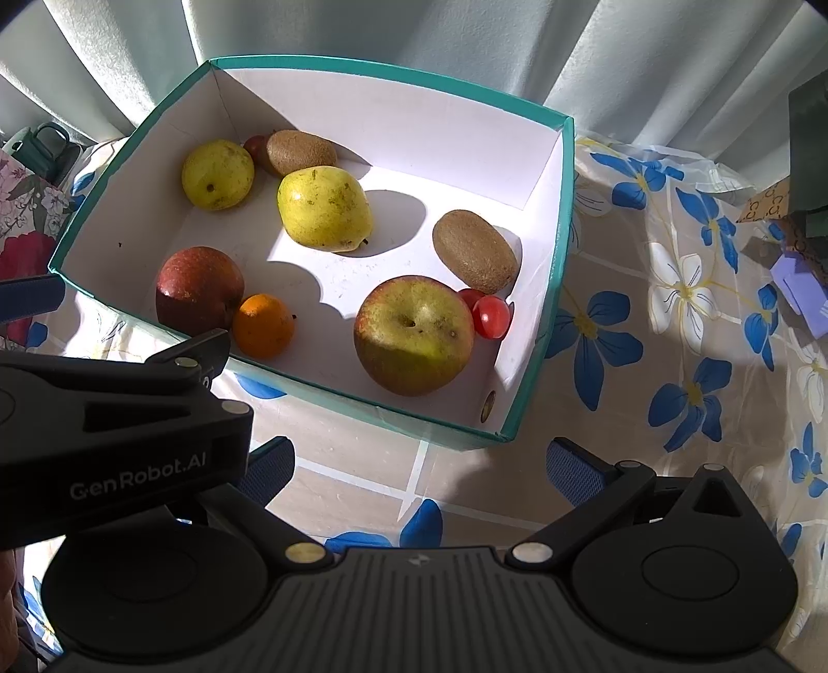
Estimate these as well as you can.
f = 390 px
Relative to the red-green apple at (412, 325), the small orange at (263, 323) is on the left in the image.
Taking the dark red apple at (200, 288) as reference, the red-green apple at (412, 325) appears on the right side in the photo.
